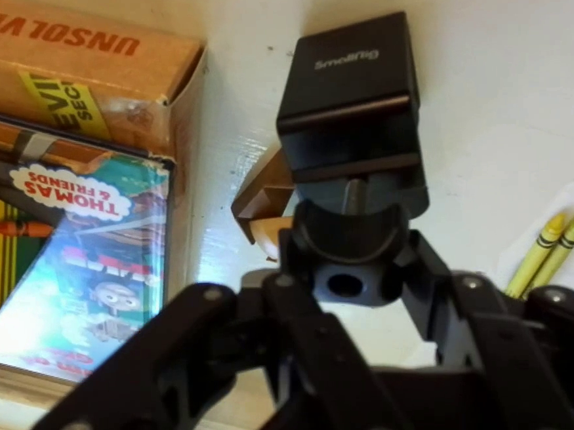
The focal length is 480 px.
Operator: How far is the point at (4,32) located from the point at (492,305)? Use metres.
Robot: 0.209 m
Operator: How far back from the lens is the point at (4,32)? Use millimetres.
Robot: 195 mm
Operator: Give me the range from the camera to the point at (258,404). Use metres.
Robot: 0.489 m
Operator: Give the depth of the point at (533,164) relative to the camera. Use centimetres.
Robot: 25.1 cm
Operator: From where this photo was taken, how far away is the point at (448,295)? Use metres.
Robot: 0.124 m
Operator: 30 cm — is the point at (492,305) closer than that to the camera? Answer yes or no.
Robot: Yes
